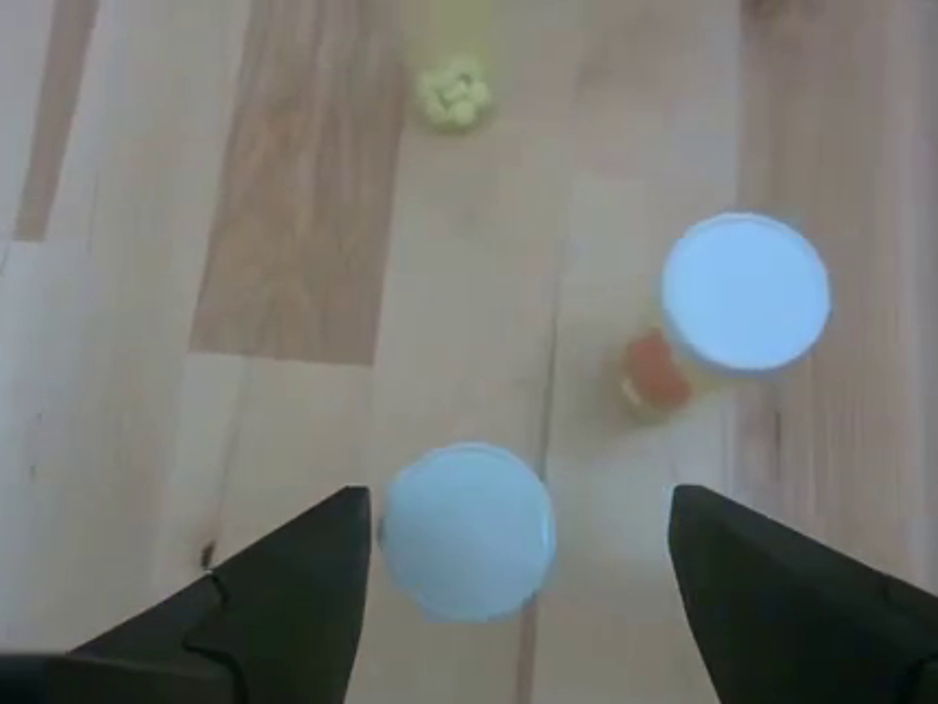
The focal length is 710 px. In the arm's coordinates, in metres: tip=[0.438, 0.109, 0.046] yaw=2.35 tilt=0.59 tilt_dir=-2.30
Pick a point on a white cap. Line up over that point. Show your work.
White cap: pixel (469, 514)
Spot straight below the gripper: (526, 512)
Error right in the image ≈ -0.009 m
Error up in the image ≈ -0.001 m
Image right, in the arm's axes = (cos(yaw), sin(yaw)) = (cos(2.35), sin(2.35)) = (-0.703, 0.711)
Image up, in the arm's axes = (-sin(yaw), cos(yaw)) = (-0.711, -0.703)
Move = error right * image right + error up * image up = -0.009 * (-0.703, 0.711) + (-0.001) * (-0.711, -0.703) = (0.007, -0.006) m
New position = tip + move = (0.438, 0.109) + (0.007, -0.006) = (0.445, 0.103) m
Length of the move = sqrt(0.007^2 + (-0.006)^2) = 0.009 m
Lined up to begin with (within 0.02 m)? 0.009 < 0.02, so yes
